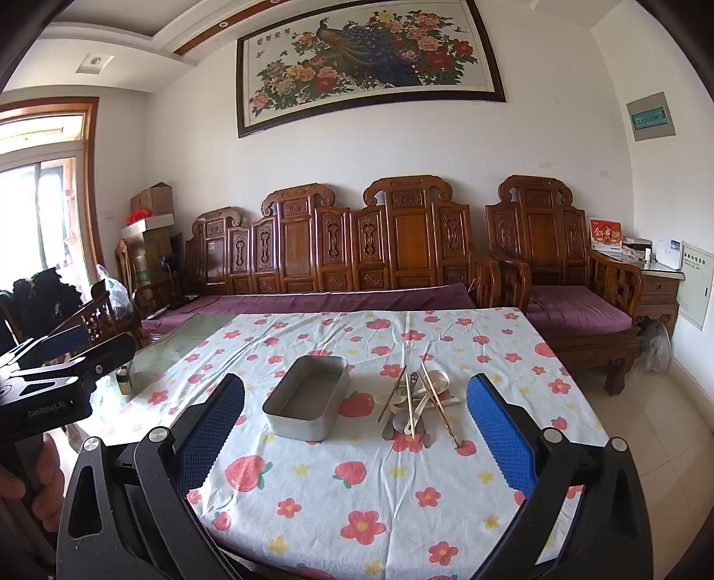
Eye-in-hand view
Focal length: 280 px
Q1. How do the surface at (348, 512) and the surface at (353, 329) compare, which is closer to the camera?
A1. surface at (348, 512)

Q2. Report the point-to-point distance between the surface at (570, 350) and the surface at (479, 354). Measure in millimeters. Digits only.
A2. 596

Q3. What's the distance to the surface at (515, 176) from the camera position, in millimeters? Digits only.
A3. 1292

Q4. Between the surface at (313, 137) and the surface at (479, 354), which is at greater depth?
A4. surface at (313, 137)

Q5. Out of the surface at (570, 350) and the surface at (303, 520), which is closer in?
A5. surface at (303, 520)

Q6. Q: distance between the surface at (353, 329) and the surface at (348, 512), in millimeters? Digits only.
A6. 594

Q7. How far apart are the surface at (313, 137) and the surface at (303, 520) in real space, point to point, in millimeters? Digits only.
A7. 1843

